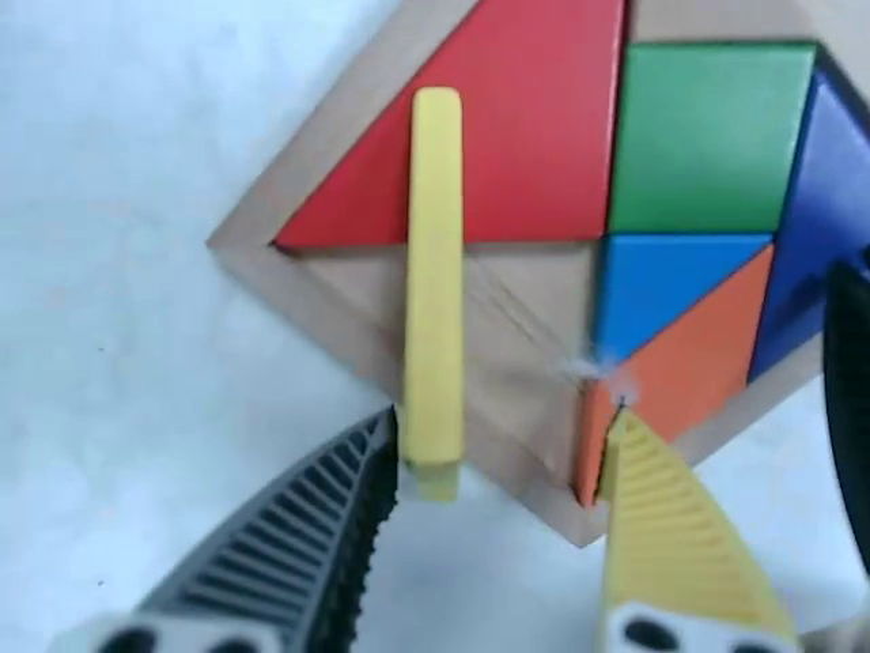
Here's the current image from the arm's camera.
Imagine looking back at the camera from the far side of the scene. Would the red triangle at (530, 64) be on your left or right compared to the green square? right
If the image were wrongly displayed as its mirror image, which way would one look from the red triangle at (530, 64) to find the green square, right or left? left
